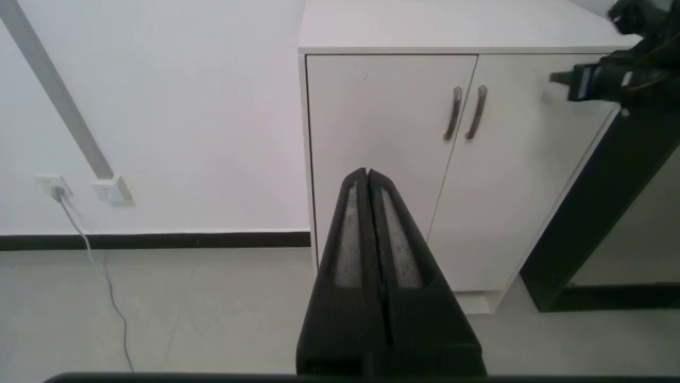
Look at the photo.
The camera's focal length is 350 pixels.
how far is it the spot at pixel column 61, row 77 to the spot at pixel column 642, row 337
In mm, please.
1755 mm
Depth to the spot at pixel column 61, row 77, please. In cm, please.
81.4 cm
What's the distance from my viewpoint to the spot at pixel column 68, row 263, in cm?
120.6 cm
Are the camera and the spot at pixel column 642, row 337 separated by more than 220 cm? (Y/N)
N
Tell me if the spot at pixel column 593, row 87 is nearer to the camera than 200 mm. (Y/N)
N
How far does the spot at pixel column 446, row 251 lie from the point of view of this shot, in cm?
85.3 cm
